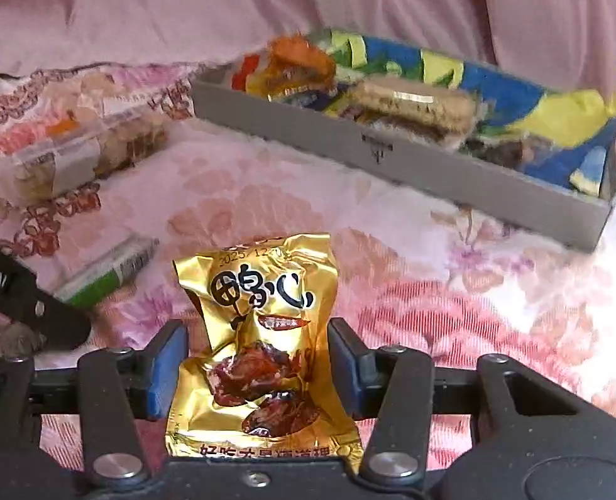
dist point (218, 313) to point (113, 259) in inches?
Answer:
approx. 4.8 in
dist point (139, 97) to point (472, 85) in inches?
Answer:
approx. 13.8 in
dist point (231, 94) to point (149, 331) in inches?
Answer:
approx. 8.7 in
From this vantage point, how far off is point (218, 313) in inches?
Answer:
approx. 5.5 in
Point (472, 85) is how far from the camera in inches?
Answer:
approx. 18.4 in
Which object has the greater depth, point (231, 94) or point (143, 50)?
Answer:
point (143, 50)
